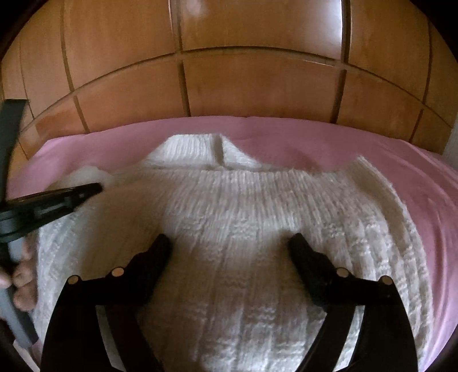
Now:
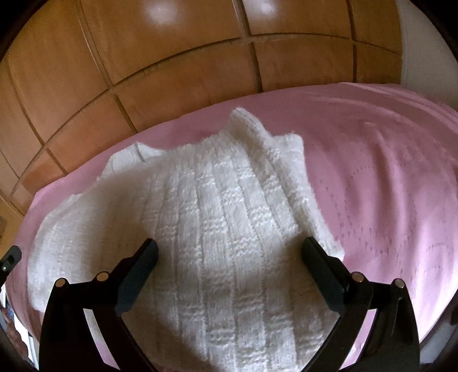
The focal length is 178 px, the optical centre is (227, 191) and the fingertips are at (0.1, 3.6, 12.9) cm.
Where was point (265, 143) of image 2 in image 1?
[403, 211]
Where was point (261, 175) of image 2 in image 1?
[401, 243]
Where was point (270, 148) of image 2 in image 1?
[407, 218]
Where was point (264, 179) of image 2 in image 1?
[404, 248]
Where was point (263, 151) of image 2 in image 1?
[403, 219]
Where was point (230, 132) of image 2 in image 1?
[353, 178]
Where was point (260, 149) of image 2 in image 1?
[398, 215]
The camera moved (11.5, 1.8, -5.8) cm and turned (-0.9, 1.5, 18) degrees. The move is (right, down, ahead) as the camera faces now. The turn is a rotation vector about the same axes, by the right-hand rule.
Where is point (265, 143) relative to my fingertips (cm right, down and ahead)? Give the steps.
Same point in image 1: (403, 211)
Lens distortion: too large to triangulate
Depth: about 16.1 cm
Right of the camera: about 3.5 cm
Down from the camera: about -4.6 cm
Offset = (right, down, depth) - fingertips = (3.5, -4.6, 16.1) - (0.1, 3.6, 12.9) = (3.4, -8.2, 3.2) cm
Between the fingers? no
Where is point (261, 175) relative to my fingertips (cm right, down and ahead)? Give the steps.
Same point in image 1: (401, 243)
Lens distortion: too large to triangulate
Depth: about 14.7 cm
Right of the camera = (x - centre x) * depth / focal length = (261 - 227) * 14.7 / 178 = 2.8 cm
Down from the camera = (y - centre y) * depth / focal length = (175 - 191) * 14.7 / 178 = -1.3 cm
Offset = (right, down, depth) - fingertips = (2.8, -1.3, 14.7) - (0.1, 3.6, 12.9) = (2.7, -4.9, 1.8) cm
Between the fingers? no
